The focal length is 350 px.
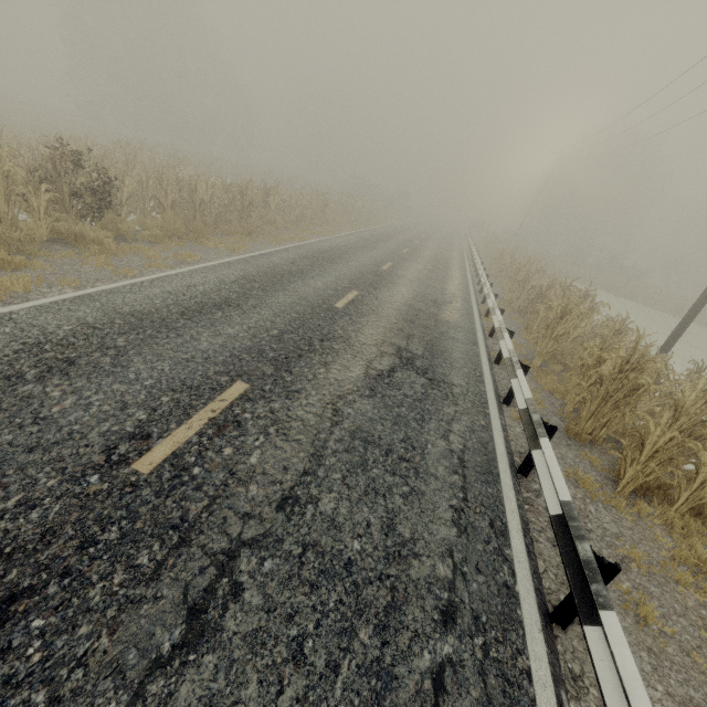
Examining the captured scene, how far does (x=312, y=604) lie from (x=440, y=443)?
273cm

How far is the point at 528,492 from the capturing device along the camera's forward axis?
4652mm

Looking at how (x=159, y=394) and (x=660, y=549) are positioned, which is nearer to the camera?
(x=159, y=394)

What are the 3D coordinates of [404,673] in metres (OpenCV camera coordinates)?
(0.35, 2.16, 2.39)

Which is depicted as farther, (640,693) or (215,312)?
(215,312)

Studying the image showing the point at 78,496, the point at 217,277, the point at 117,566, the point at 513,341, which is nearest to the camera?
the point at 117,566

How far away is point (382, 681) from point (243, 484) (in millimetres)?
1828

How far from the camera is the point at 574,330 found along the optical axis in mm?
9836

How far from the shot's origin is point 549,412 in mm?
7016

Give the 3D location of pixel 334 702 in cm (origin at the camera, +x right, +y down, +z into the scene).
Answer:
(-12, 212, 215)

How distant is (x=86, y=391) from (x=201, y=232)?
351 inches

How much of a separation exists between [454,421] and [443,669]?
10.8 feet

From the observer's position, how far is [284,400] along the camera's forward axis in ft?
15.2

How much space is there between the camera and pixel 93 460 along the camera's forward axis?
10.3ft

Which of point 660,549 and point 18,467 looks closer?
point 18,467

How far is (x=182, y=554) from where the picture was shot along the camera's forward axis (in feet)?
8.65

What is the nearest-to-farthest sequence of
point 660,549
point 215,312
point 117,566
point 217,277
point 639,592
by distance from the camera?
point 117,566, point 639,592, point 660,549, point 215,312, point 217,277

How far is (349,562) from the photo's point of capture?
9.68 feet

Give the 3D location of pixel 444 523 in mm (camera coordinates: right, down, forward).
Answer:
(934, 1738, 3623)

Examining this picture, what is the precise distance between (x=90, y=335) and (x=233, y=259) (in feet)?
18.9

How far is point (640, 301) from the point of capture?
31953mm

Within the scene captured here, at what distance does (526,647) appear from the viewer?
280cm
